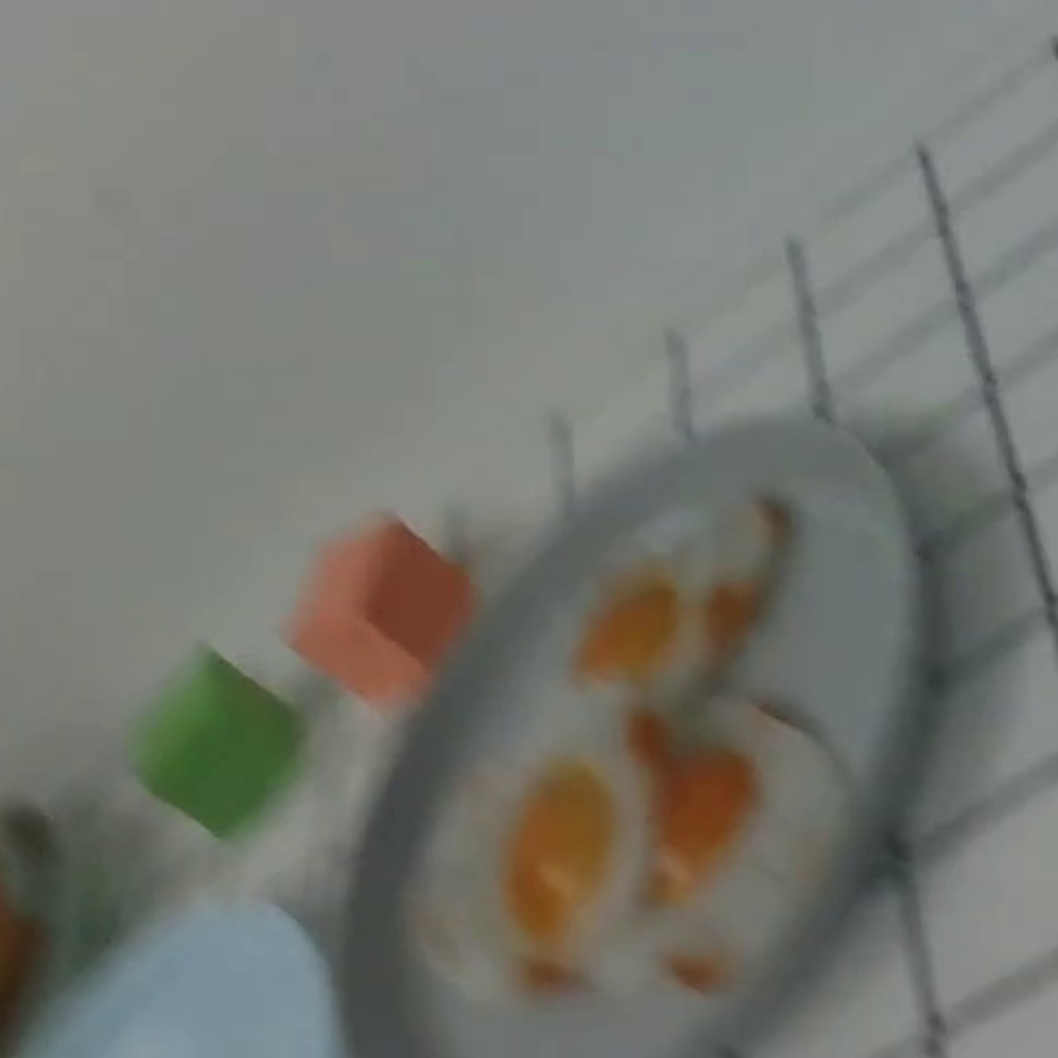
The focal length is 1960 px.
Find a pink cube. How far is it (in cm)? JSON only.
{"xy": [391, 595], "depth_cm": 57.1}
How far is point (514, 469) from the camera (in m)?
0.634
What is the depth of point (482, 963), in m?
0.467
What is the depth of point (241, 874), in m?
0.595
